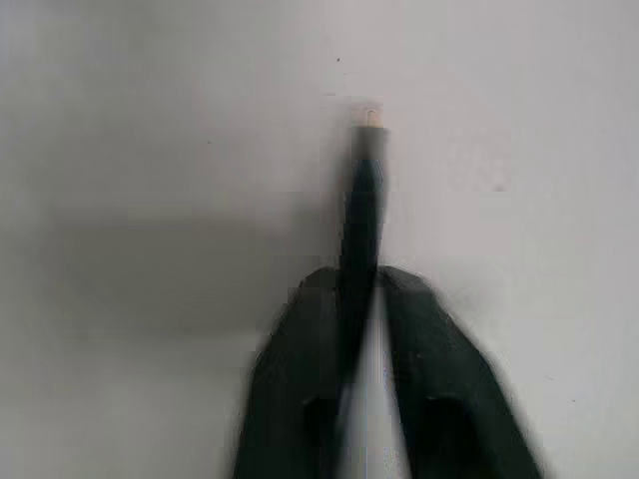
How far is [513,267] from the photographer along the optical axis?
110 mm

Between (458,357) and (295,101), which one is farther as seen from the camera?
(295,101)

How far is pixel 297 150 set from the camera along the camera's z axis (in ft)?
0.32

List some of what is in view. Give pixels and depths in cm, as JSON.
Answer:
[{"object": "marker", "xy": [361, 230], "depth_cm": 9.7}]

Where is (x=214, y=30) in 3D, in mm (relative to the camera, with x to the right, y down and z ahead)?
(-26, -51, 93)

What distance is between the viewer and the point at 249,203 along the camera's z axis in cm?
10.0

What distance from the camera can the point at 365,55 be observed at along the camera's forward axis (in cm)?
9.7

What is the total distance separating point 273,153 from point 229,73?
0.072 feet

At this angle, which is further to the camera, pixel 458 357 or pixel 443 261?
pixel 443 261

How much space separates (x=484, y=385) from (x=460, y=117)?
68 mm

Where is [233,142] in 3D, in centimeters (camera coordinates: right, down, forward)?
(-2.2, -2.5, 9.8)

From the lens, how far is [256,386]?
64 millimetres

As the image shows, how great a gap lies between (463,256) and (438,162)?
0.03m

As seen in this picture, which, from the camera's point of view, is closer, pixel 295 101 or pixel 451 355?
pixel 451 355

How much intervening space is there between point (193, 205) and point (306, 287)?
1.51 inches

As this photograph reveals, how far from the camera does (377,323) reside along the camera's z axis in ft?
0.31

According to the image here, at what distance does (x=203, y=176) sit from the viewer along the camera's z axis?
98mm

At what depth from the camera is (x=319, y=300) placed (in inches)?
3.05
